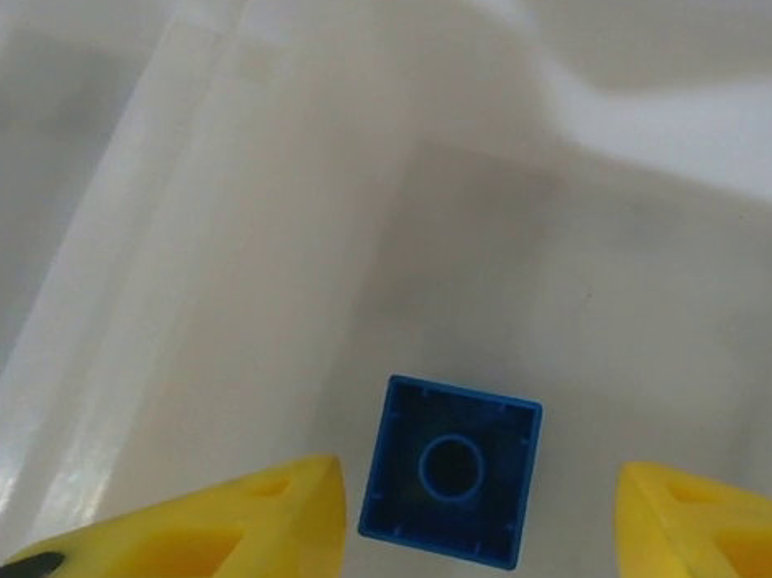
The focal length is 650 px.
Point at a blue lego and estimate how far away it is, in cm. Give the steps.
Pixel: (449, 470)
Opposite edges: (436, 552), (468, 389)
Span in pixels = sqrt((468 - 436)**2 + (552 - 389)**2) = 166 px
Physical span ~ 3.1 cm
Distance from the camera = focal length * physical span / span in pixels = 650 * 3.1 / 166 = 12.1 cm
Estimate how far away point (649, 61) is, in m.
0.104
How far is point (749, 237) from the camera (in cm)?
15.4
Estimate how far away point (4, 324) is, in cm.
16.3
